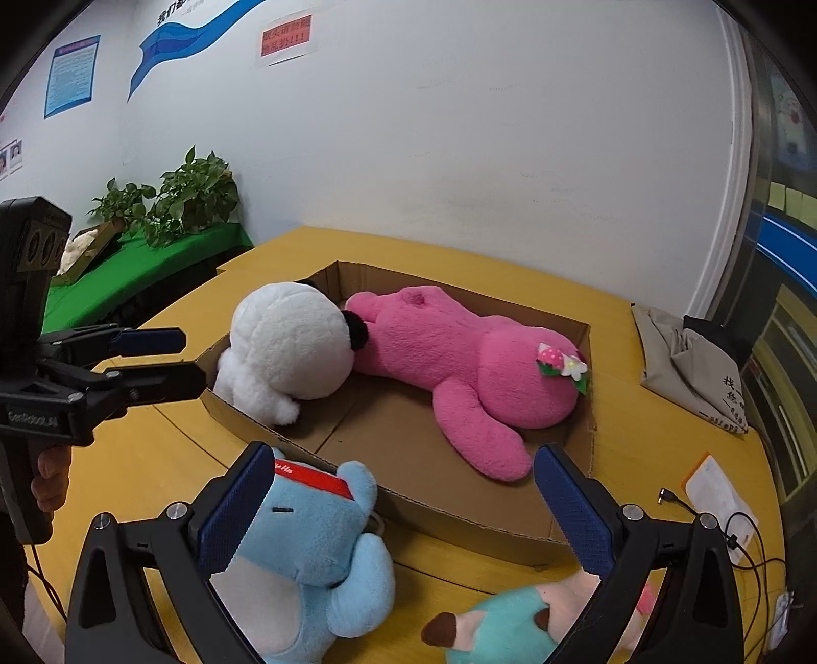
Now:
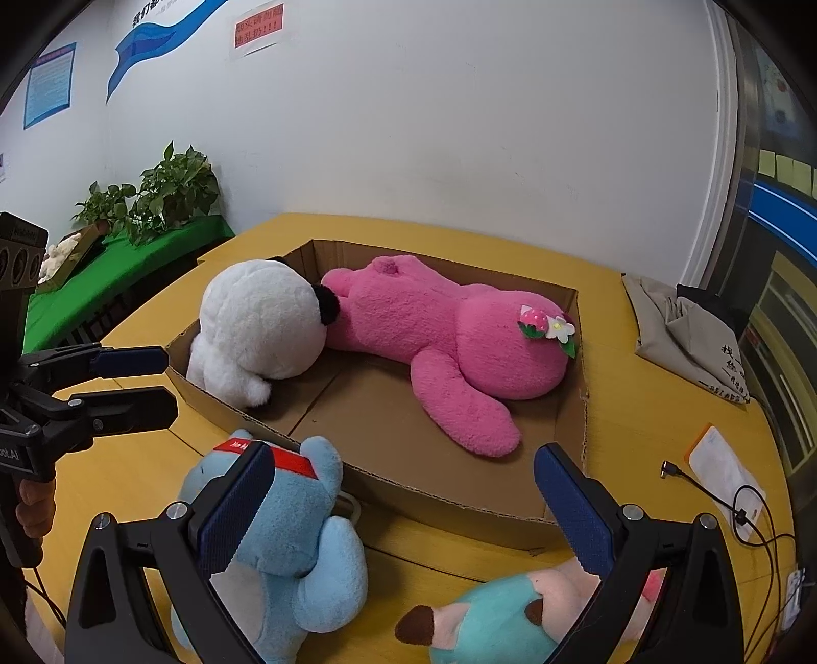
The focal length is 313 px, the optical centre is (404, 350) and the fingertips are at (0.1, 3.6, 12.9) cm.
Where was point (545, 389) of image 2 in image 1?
[556, 420]
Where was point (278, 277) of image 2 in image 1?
[312, 303]
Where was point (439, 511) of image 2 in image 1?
[459, 529]
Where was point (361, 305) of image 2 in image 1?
[389, 334]
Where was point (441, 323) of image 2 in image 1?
[465, 355]
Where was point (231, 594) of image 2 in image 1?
[271, 604]
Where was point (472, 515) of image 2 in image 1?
[489, 534]
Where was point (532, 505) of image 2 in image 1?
[540, 525]
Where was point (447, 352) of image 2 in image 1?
[468, 383]
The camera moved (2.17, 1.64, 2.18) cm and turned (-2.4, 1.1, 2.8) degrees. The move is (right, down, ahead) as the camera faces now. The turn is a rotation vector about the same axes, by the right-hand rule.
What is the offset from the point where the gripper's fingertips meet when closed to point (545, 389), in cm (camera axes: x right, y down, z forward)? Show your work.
Match in image 1: (556, 420)
Lens distortion: too large to triangulate
Estimated depth ≈ 29.3 cm
Right of the camera ≈ 14.3 cm
Down from the camera ≈ 4.0 cm
Offset = (right, down, depth) − fingertips = (14.3, 4.0, 29.3) − (0.1, 3.6, 12.9) = (14.2, 0.4, 16.4) cm
Between the fingers? no
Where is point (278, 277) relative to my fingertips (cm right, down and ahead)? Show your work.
Match in image 1: (312, 303)
Lens distortion: too large to triangulate
Estimated depth ≈ 29.9 cm
Right of the camera ≈ -13.0 cm
Down from the camera ≈ -7.6 cm
Offset = (right, down, depth) − fingertips = (-13.0, -7.6, 29.9) − (0.1, 3.6, 12.9) = (-13.1, -11.2, 17.0) cm
Between the fingers? no
